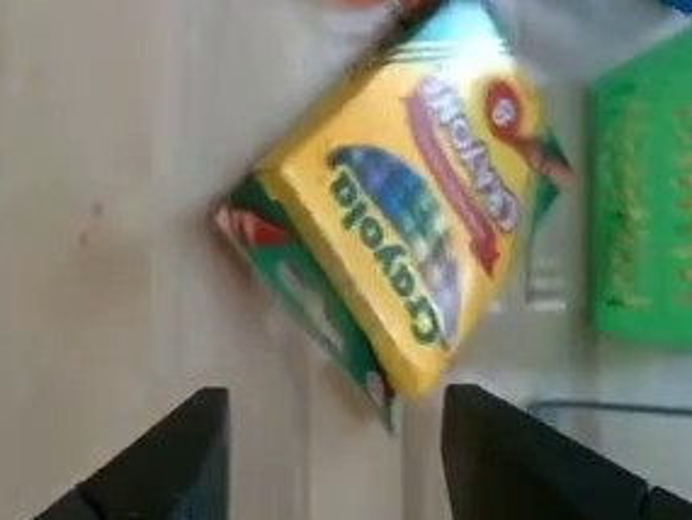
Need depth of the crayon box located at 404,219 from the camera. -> 19.9 centimeters
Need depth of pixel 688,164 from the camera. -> 24.8 centimeters
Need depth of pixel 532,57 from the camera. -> 26.3 centimeters
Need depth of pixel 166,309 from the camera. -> 16.2 centimeters
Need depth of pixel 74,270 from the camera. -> 14.9 centimeters
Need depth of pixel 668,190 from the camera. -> 25.3 centimeters
